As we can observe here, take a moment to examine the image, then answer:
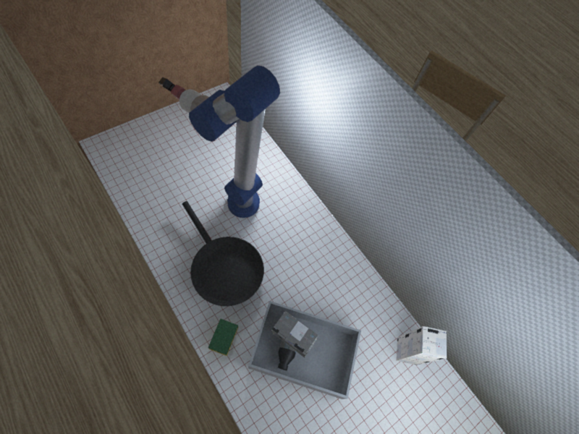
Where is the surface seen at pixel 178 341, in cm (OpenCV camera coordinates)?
(-57.2, 64.3, 193.6)

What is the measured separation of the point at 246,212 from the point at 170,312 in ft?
3.142

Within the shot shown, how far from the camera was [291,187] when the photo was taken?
1.460m

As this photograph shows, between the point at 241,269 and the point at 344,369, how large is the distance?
18.25 inches

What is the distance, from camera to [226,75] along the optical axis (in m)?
1.633

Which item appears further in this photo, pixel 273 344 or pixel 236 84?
pixel 273 344

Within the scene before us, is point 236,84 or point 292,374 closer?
point 236,84

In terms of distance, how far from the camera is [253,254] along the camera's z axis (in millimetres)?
1294

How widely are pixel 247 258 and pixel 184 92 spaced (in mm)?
578

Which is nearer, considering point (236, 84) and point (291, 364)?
point (236, 84)

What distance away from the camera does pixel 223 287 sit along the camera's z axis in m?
1.253

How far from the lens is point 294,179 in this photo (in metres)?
1.480

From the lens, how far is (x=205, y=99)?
0.957 metres

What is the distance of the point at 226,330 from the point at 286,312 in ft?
0.667

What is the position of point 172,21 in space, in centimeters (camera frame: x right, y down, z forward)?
(-39.8, -66.7, 128.2)

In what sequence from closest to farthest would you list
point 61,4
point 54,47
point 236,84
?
point 236,84, point 61,4, point 54,47

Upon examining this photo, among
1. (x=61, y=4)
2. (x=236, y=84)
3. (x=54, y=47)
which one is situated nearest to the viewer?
(x=236, y=84)

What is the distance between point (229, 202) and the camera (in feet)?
4.473

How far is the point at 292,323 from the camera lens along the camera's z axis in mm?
1099

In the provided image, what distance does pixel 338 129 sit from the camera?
1.270 metres

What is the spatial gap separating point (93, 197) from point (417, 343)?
1983mm

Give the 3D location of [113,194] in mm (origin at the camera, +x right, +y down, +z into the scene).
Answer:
(-639, -80, 1364)

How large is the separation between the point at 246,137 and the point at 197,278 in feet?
1.720
